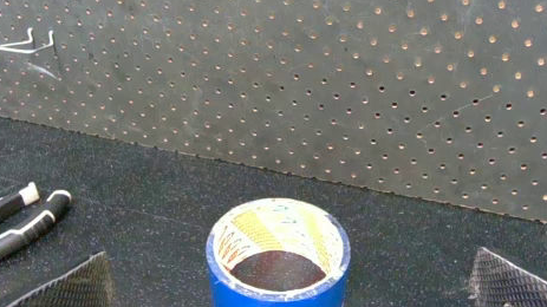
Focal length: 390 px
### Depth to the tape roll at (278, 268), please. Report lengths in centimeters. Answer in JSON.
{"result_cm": 30}

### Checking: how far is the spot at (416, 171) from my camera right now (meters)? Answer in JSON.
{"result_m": 0.35}

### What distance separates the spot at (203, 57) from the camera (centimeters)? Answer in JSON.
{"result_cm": 37}

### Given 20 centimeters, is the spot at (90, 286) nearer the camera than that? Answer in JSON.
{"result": true}

